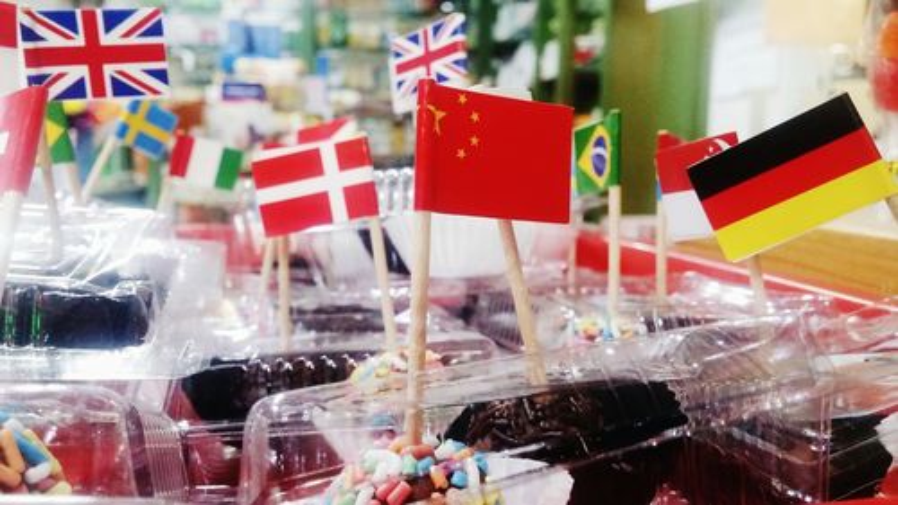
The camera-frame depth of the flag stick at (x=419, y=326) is 251 mm.
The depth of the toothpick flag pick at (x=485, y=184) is 261 mm.
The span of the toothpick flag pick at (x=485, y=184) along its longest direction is 69 mm.
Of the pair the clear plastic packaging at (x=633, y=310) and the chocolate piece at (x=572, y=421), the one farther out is the clear plastic packaging.
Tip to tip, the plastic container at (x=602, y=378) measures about 107 mm.
